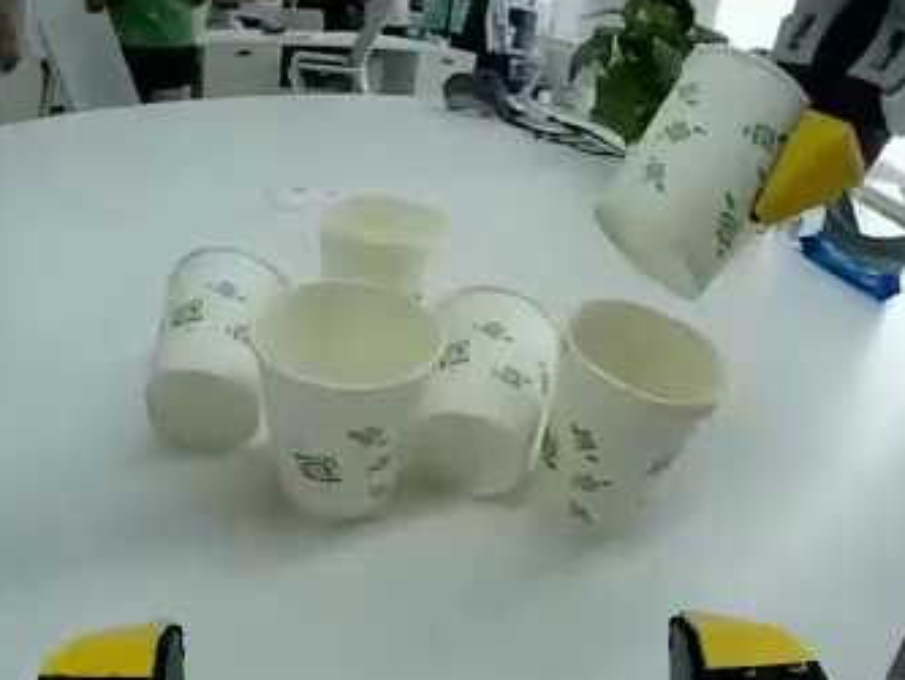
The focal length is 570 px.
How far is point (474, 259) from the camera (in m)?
0.481
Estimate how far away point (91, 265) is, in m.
0.388
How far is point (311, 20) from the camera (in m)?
3.243
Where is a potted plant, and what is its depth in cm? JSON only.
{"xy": [634, 55], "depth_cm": 72.1}
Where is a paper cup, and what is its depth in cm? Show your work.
Location: (349, 349)
Edges: (291, 498), (367, 286)
Apparent span = sqrt((367 - 291)^2 + (498 - 286)^2) = 225 px
Real span ≈ 9.4 cm
Depth = focal length * real span / apparent span = 570 * 9.4 / 225 = 23.8 cm
